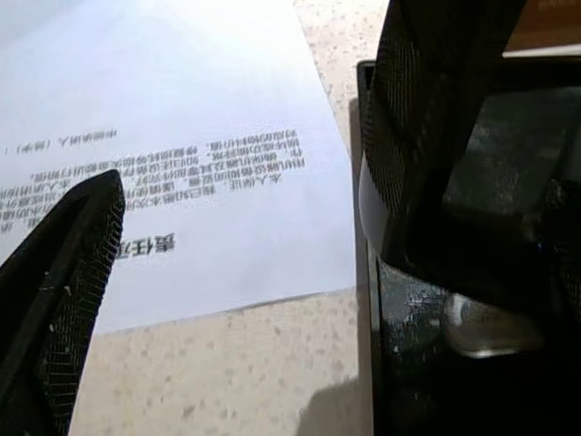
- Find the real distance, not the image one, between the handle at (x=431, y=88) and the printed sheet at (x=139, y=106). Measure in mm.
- 231 mm.
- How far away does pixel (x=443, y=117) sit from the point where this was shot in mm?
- 111 mm.
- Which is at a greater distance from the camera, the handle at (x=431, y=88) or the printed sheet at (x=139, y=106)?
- The printed sheet.
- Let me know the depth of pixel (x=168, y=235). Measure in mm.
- 247 mm.
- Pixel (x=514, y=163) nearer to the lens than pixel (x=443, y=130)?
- No.
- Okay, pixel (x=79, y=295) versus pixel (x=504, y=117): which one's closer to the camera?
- Pixel (x=79, y=295).
